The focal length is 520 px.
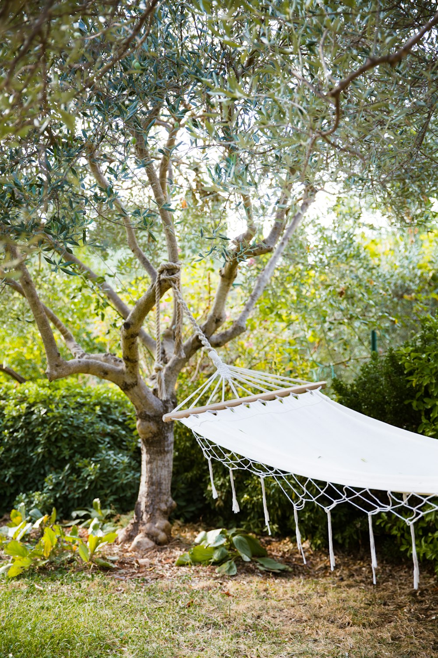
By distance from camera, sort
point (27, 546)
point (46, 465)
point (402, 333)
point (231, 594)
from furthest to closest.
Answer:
point (402, 333)
point (46, 465)
point (27, 546)
point (231, 594)

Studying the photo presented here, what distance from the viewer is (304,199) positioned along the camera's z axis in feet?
9.50

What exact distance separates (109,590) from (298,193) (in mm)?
2186

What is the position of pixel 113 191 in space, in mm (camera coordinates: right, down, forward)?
(-453, -588, 2242)

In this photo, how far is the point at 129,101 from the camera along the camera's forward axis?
2053 millimetres

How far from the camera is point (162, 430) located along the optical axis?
3.42 m

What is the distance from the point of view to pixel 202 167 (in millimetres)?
3199

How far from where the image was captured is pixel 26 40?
1.10m

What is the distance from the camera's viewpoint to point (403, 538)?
288cm

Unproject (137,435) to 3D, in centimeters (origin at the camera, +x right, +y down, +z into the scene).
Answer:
(-69, 91, 444)

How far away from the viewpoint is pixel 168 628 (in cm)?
231

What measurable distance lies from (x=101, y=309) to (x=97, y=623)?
1545mm

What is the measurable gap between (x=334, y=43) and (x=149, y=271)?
6.08 feet

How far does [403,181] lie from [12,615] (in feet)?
9.43

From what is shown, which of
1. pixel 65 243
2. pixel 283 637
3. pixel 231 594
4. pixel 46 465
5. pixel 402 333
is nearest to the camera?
pixel 65 243

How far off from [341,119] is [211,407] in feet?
4.23

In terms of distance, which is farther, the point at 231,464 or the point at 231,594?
the point at 231,464

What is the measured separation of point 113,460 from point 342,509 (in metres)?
1.84

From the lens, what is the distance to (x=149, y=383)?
4469mm

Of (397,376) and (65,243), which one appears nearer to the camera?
(65,243)

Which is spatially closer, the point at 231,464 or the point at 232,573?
the point at 232,573

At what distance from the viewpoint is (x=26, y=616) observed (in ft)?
7.65

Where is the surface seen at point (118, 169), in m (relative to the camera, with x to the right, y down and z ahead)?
(-0.45, -0.71, 2.32)
